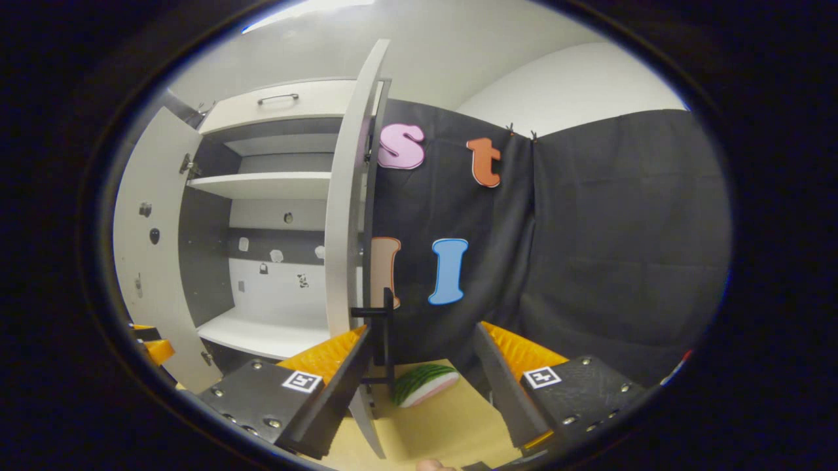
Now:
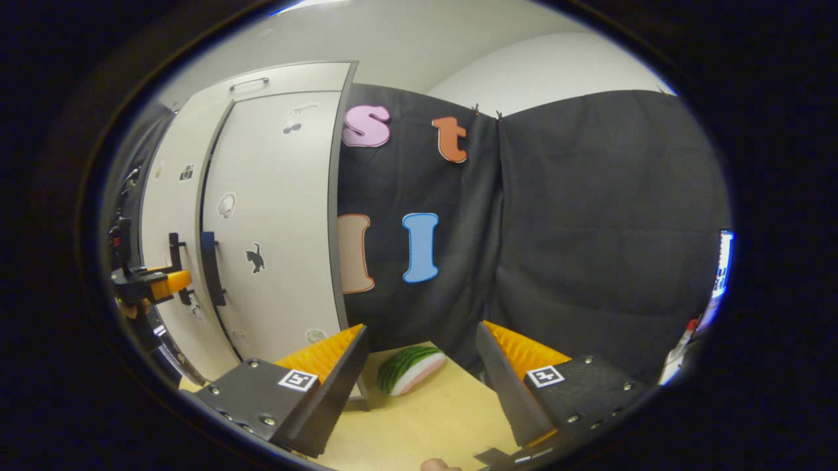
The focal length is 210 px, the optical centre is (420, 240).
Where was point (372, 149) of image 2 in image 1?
[406, 171]
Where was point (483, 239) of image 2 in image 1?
[511, 264]
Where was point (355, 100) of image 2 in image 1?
[389, 118]
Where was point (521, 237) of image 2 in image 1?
[548, 264]
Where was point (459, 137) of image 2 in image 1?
[493, 160]
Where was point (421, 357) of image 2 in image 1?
[437, 375]
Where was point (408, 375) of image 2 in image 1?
[421, 391]
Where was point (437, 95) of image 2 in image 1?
[471, 112]
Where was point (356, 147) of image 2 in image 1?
[390, 169]
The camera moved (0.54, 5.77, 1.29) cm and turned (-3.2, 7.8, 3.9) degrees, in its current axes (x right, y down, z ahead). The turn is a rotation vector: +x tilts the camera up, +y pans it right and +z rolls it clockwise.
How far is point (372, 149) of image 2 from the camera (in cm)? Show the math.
In image 1: (406, 171)
Lens distortion: too large to triangulate
Depth by eye: about 67.9 cm
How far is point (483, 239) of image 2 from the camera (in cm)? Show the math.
In image 1: (511, 264)
Lens distortion: small
Corrected for the turn = (511, 264) rotated by (3.2, -7.8, -3.9) degrees = (479, 246)
Shift in y = 246 - 239 = 7 px, too small to triangulate
Depth by eye: about 93.1 cm
